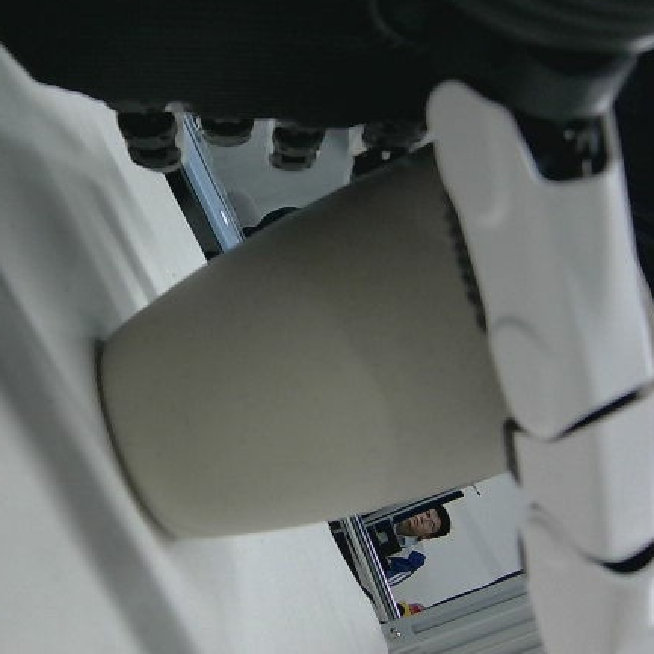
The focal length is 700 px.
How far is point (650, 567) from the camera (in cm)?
8.9
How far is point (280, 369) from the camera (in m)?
0.121
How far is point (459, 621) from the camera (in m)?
0.600
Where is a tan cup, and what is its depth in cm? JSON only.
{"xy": [307, 382], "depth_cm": 11.8}
